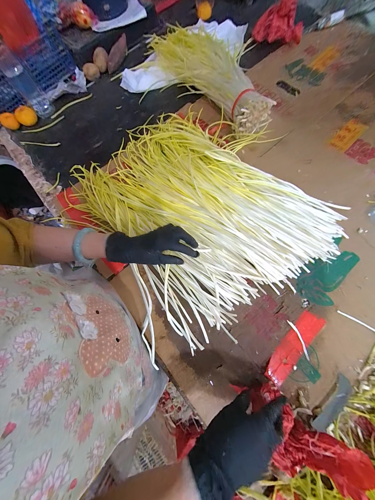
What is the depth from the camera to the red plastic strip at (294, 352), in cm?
33.5
